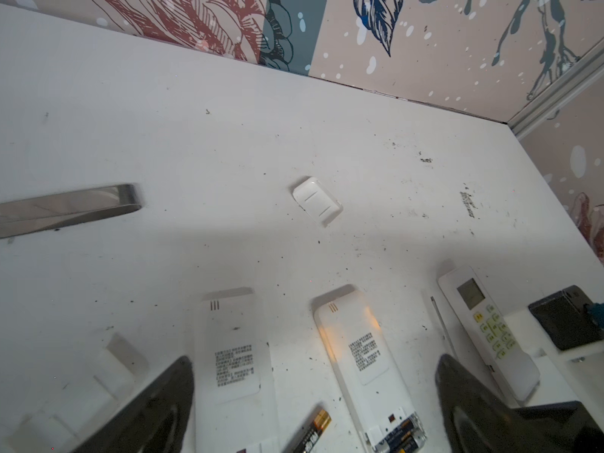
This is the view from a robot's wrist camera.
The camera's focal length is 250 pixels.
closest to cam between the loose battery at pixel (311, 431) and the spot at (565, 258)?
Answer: loose battery at pixel (311, 431)
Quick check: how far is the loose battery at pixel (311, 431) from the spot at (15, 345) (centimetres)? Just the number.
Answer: 20.3
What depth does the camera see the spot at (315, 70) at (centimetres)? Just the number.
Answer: 44.4
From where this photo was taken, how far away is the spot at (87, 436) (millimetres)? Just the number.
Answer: 163
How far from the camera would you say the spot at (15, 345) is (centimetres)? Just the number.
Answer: 17.2
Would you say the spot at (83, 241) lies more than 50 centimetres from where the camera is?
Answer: No
